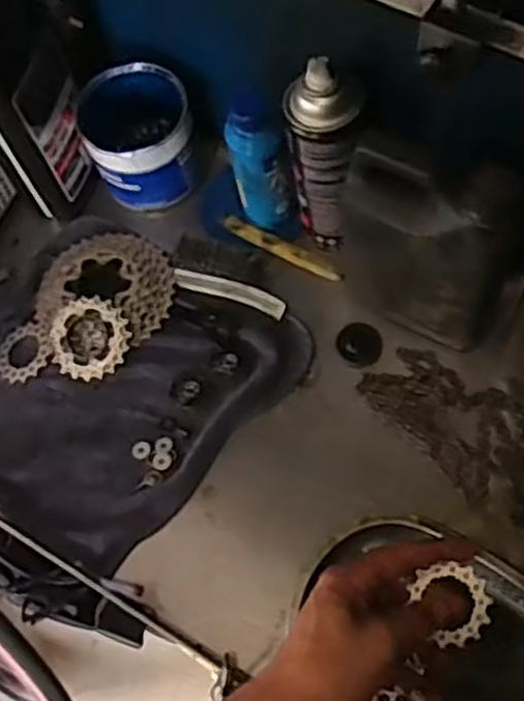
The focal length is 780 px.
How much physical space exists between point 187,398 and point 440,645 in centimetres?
30.2

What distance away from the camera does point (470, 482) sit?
61.3cm

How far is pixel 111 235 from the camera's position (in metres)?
0.765

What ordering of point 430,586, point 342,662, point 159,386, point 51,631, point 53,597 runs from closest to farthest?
point 342,662 < point 430,586 < point 159,386 < point 53,597 < point 51,631

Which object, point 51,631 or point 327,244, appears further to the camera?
point 51,631

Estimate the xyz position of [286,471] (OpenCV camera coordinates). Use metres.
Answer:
(0.020, 0.100, 0.640)

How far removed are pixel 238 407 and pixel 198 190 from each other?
0.789 ft

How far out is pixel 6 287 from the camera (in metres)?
0.750

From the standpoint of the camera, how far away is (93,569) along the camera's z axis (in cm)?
60.5

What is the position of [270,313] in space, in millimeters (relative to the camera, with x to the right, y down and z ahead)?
(8, -32, 703)

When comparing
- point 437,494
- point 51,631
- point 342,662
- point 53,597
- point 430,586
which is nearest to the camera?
point 342,662

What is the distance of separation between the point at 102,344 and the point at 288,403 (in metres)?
0.175

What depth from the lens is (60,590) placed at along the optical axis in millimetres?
872

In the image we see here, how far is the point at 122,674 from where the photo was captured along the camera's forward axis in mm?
1454

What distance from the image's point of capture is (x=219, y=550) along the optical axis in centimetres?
61.5

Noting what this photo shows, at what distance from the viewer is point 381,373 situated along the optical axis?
2.177ft

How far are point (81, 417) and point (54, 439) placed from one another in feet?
0.094

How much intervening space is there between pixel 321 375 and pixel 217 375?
9.0cm

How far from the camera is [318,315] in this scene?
698 mm

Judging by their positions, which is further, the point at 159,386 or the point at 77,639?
the point at 77,639

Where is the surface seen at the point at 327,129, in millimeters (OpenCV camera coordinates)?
(51, -169, 607)

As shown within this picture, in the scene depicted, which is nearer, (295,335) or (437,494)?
(437,494)

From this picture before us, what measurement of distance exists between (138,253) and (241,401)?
18.0cm
